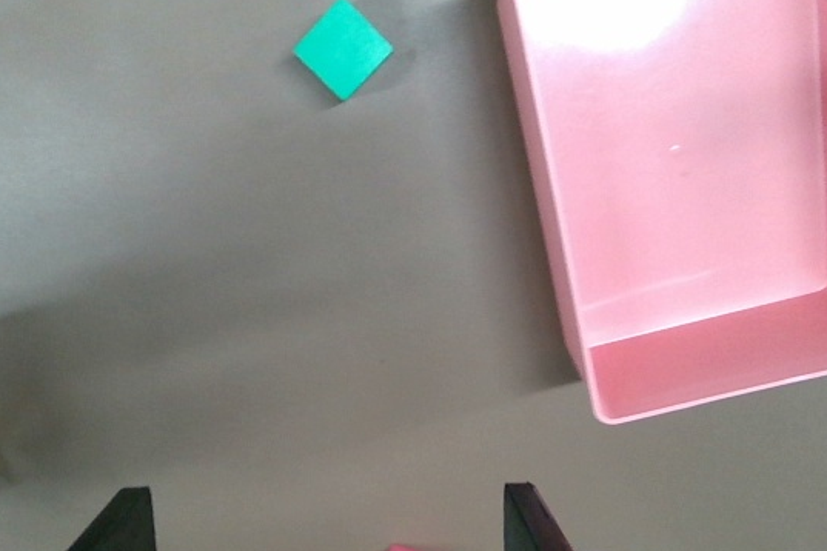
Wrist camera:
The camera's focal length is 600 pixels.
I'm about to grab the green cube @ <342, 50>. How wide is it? 1.9 inches.
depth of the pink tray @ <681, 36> 17.1 inches.
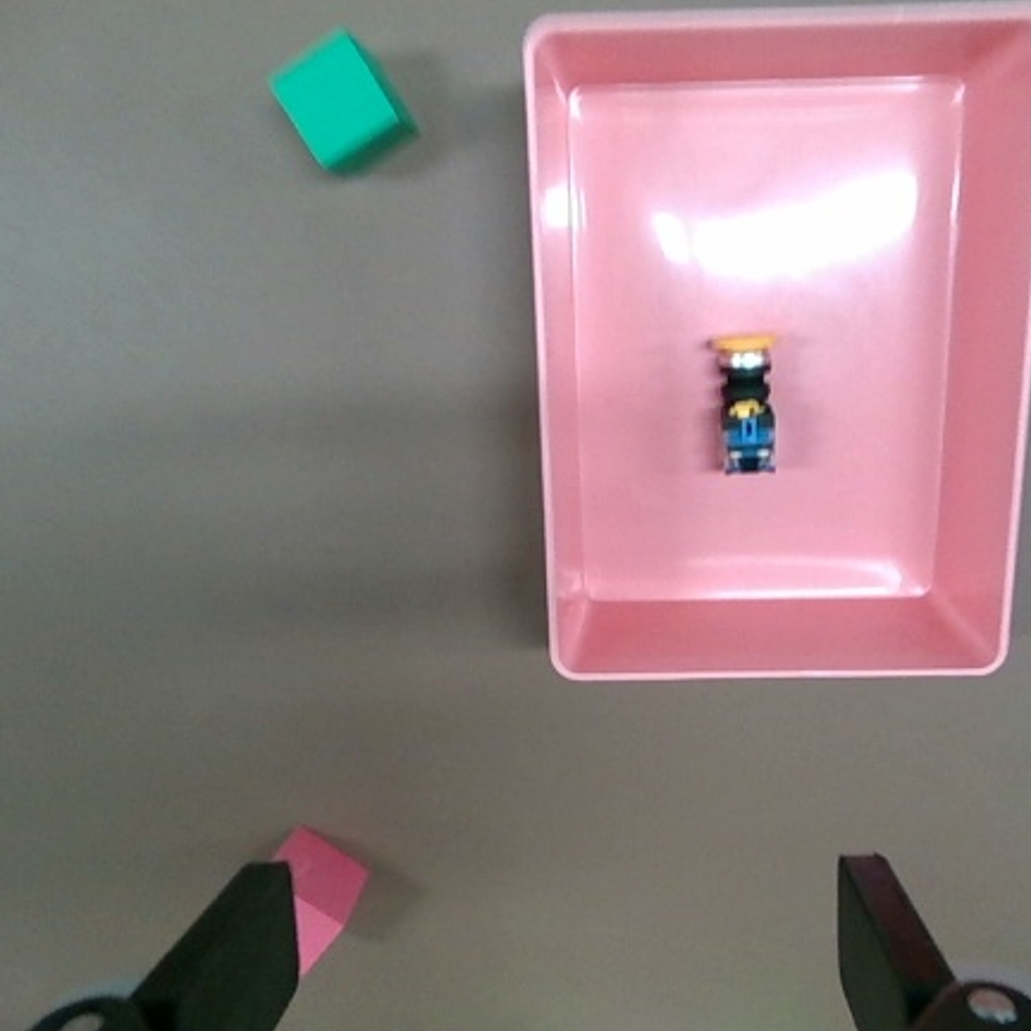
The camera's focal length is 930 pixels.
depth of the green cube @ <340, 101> 18.5 inches.
